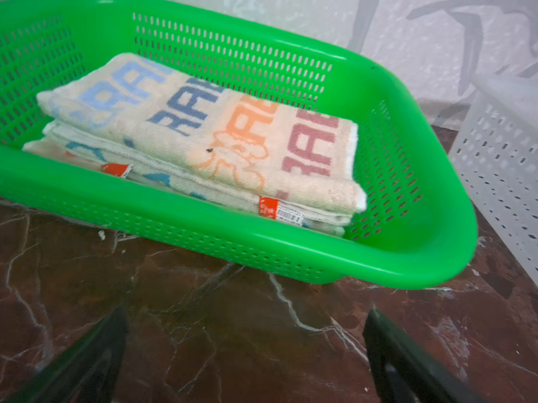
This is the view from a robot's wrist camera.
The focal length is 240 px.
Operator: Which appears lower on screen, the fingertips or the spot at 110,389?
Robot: The spot at 110,389.
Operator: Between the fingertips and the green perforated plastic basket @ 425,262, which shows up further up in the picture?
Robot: The green perforated plastic basket @ 425,262.
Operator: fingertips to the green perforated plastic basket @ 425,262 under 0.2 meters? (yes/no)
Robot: Yes.
